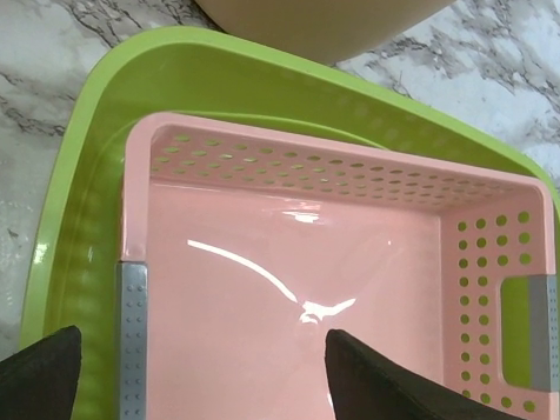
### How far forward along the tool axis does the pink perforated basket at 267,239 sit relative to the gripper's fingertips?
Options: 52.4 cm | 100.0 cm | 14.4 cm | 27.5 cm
14.4 cm

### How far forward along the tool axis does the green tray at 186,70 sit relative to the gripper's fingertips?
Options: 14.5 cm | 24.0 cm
14.5 cm

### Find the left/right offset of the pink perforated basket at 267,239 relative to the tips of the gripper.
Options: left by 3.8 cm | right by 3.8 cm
right by 3.8 cm

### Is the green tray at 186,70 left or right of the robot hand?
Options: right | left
left

